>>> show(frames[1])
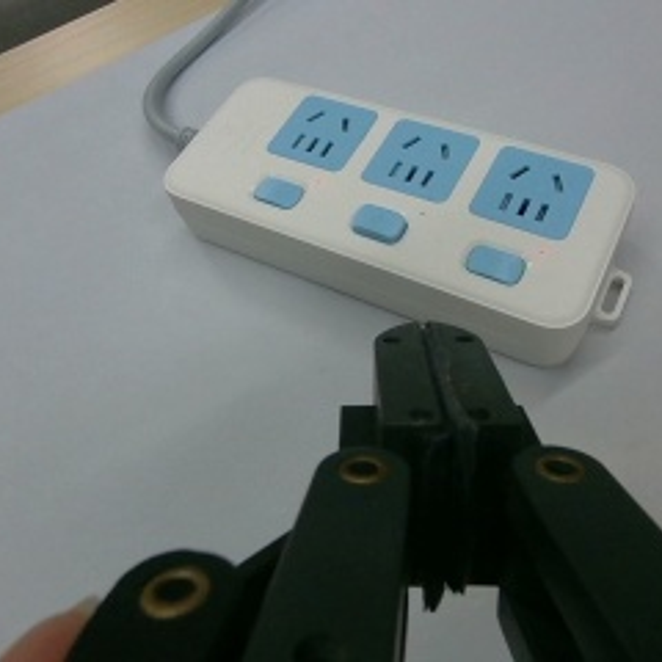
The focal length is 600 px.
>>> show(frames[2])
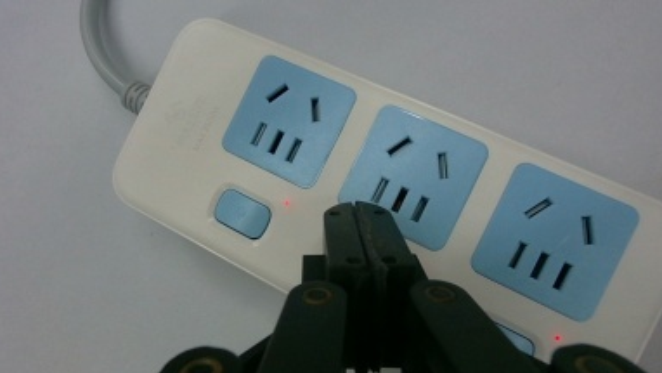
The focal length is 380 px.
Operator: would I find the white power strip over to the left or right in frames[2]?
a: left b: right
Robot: a
